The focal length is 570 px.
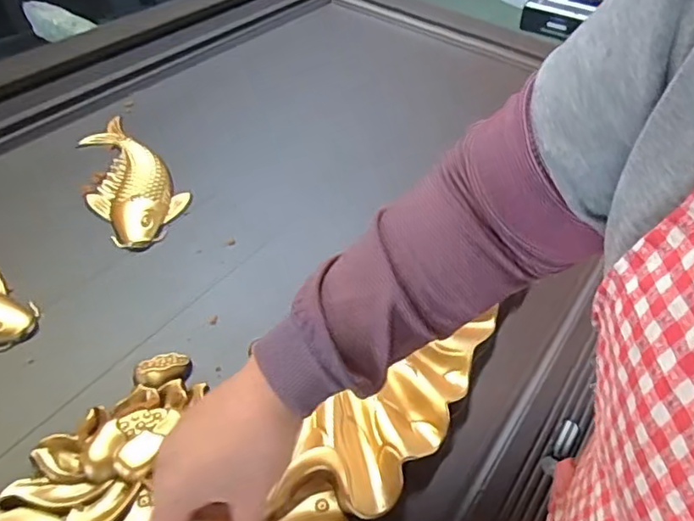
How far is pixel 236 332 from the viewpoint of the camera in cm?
59.5

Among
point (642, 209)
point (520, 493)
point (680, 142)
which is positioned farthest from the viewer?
point (520, 493)

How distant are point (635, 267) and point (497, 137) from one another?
15.2 centimetres

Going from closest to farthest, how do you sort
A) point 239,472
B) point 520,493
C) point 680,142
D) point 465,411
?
point 680,142
point 239,472
point 520,493
point 465,411

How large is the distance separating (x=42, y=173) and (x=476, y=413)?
0.63 metres

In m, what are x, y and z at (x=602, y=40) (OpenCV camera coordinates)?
(0.116, -0.100, 0.246)

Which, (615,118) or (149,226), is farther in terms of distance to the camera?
(149,226)

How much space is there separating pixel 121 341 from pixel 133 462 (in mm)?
134

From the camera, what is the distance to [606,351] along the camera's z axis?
250mm

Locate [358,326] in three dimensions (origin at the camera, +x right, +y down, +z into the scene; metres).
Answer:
(0.008, 0.041, 0.368)

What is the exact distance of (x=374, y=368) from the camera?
375 millimetres

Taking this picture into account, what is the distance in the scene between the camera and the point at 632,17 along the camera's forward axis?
225 millimetres

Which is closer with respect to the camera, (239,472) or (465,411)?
(239,472)

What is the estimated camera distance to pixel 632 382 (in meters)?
0.21

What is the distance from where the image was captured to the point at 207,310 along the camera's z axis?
24.15 inches

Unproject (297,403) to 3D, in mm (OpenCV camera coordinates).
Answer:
(-31, 91, 379)

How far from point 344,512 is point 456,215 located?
260 mm

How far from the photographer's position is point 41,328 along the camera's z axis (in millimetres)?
597

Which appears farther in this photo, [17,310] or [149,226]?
[149,226]

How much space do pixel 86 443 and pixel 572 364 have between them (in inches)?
17.33

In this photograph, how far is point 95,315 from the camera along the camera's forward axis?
60.6cm

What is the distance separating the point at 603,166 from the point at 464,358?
1.067ft

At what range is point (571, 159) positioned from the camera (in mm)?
272
